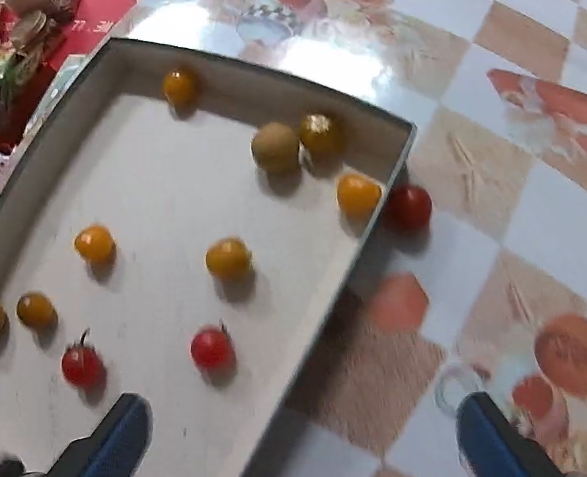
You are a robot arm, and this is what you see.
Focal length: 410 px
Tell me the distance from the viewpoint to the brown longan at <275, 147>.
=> 20.7 cm.
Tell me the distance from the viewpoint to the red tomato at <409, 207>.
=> 19.3 cm.
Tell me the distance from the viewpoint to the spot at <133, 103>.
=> 25.4 cm.
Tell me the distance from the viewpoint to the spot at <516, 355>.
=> 18.1 cm.
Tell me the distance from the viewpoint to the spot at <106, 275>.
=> 21.5 cm.
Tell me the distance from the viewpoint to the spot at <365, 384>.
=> 18.7 cm.
